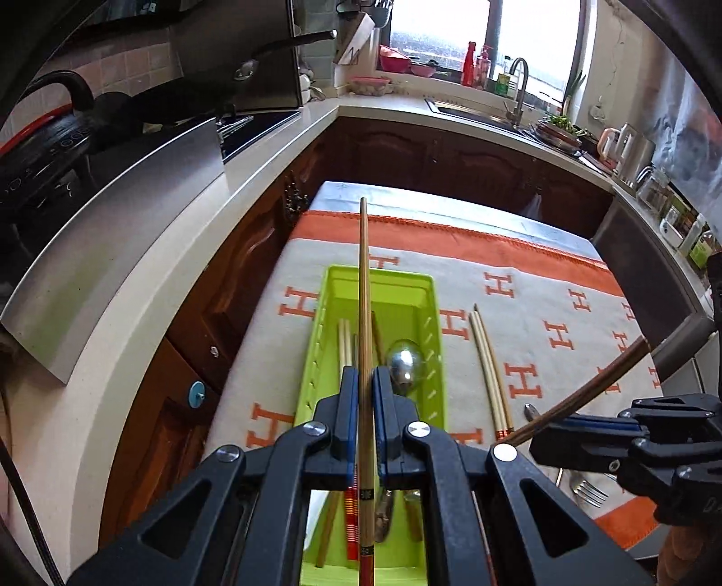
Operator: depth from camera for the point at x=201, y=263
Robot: 25.5 centimetres
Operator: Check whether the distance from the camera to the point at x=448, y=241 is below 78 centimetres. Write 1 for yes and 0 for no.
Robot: 1
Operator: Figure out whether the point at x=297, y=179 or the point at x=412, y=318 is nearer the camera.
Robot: the point at x=412, y=318
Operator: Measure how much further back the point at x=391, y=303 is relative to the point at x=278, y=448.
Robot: 25.5 centimetres
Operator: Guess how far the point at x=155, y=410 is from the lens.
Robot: 21.9 centimetres
